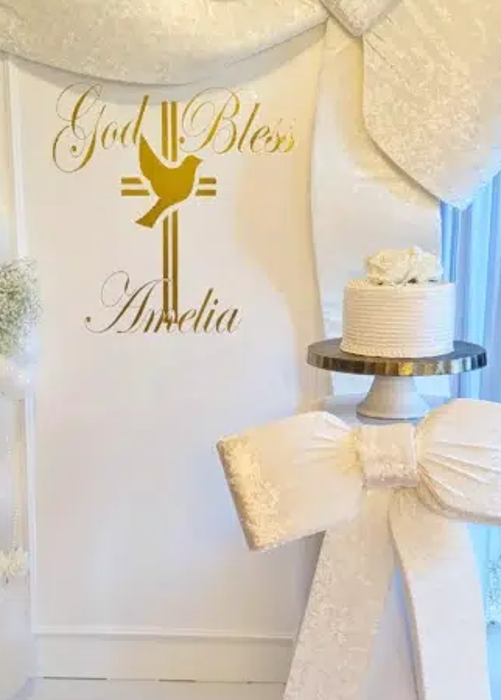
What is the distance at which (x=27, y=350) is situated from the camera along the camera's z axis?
2574 millimetres

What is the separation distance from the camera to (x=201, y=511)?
2737mm

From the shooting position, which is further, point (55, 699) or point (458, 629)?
point (55, 699)

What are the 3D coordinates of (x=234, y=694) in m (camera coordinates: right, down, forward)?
(-0.05, 0.92, 2.74)

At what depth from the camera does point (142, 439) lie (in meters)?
2.72

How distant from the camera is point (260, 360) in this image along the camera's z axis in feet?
8.79

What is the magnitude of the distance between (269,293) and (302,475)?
2.69 feet

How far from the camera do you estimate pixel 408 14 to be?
2.46 metres

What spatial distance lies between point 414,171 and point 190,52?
2.03 ft

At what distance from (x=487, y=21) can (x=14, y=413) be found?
1535 millimetres

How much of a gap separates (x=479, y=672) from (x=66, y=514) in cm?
119

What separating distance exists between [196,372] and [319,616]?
85 centimetres

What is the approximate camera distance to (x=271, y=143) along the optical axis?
259cm

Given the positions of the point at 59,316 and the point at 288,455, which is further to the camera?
the point at 59,316

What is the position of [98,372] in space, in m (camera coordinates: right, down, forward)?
(-0.40, 0.06, 2.69)

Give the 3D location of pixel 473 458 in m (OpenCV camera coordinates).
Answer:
(0.41, 0.20, 1.93)

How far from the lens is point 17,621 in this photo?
8.51 feet

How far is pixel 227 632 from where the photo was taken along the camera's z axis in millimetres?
2785

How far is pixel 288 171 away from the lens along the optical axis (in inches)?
102

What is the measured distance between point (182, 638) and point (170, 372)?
73 centimetres
